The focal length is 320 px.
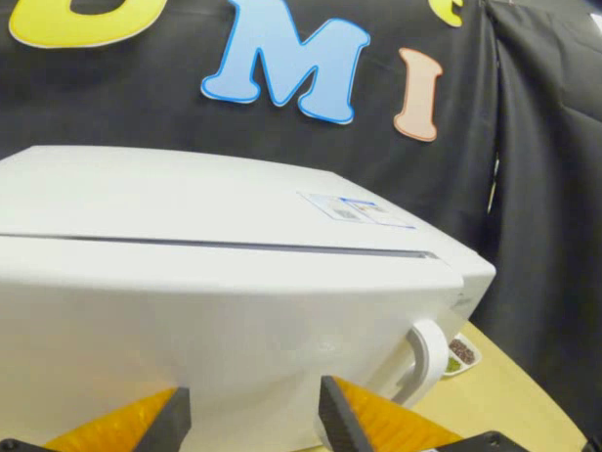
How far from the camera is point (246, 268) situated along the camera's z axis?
0.129 m

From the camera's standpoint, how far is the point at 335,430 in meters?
0.104

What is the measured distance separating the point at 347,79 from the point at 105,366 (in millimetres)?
787

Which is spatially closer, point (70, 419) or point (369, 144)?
point (70, 419)

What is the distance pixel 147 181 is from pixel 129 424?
0.189 m

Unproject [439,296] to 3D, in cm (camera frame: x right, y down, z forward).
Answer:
(9.4, 5.1, 18.9)

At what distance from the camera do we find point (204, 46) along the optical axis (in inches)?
19.56

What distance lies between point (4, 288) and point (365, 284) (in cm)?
16.6

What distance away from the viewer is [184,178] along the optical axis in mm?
244

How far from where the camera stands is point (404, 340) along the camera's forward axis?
19.6cm

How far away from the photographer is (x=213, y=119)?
0.576m

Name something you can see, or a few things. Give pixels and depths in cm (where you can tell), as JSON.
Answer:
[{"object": "curved white handle", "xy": [430, 361], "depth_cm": 17.3}, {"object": "white appliance", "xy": [15, 314], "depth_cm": 8.3}, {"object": "white microwave oven", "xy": [171, 306], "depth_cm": 11.2}, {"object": "wooden bench", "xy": [503, 405]}]

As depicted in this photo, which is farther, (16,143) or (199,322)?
(16,143)

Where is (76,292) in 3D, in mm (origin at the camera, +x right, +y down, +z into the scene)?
(-84, 27, 93)

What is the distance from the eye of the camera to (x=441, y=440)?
0.076 m

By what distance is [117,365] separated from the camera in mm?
113

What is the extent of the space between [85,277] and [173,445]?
9.0cm

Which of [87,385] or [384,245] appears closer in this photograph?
[87,385]
